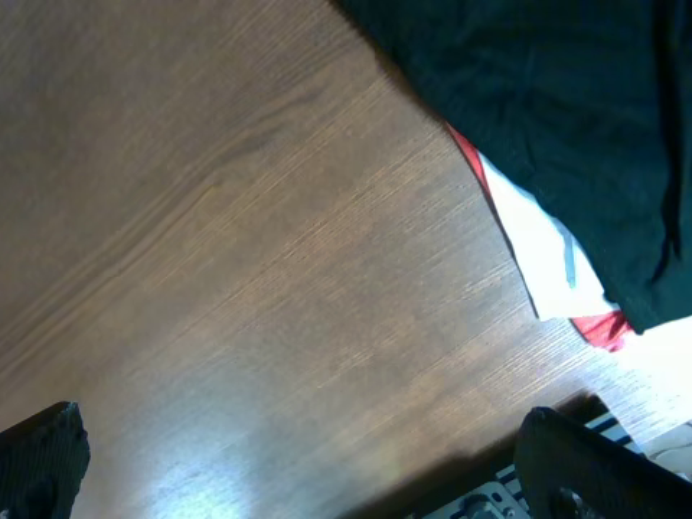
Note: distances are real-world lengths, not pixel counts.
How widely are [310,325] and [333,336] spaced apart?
0.070 feet

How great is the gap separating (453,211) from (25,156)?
0.337 m

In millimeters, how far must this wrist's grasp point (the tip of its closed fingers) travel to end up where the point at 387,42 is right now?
275

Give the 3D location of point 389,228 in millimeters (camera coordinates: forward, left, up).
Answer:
(357, -32, 23)

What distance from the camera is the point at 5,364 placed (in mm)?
405

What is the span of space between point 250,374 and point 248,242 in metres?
0.117

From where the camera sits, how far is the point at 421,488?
0.427m

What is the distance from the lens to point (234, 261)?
14.52 inches

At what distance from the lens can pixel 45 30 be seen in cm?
32.1

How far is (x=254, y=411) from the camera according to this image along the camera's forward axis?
40.9cm

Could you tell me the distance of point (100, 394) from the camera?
410 mm

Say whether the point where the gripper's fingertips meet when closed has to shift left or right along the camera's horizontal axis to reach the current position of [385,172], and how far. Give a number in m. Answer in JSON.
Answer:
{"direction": "right", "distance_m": 0.037}

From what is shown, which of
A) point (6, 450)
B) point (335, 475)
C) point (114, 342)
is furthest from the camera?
point (335, 475)

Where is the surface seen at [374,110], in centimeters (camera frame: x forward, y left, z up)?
(33.3, -1.9, 10.5)

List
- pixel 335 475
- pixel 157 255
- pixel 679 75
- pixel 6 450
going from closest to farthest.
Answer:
pixel 6 450 < pixel 679 75 < pixel 157 255 < pixel 335 475

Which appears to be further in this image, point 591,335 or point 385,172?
point 591,335

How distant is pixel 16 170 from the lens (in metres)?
0.352

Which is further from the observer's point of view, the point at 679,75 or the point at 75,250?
the point at 75,250

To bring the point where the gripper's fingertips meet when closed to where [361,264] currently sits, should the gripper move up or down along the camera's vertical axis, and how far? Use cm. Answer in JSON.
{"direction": "up", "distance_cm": 3.1}

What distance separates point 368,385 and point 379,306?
73mm

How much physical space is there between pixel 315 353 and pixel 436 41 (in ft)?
0.816

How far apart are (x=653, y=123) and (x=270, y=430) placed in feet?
1.205

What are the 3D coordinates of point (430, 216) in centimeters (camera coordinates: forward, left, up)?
(35.4, -6.2, 3.2)

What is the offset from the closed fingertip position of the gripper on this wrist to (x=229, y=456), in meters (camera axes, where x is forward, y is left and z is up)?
(0.330, 0.098, -0.148)

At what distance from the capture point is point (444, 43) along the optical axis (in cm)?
30.0

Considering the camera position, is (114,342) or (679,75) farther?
(114,342)

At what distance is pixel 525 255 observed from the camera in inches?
14.00
